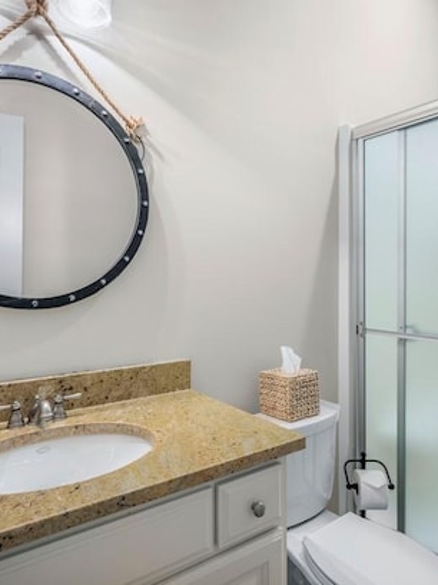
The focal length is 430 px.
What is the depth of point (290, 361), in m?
1.53
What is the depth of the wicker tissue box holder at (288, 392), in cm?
147.5
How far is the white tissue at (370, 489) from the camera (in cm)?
154.8
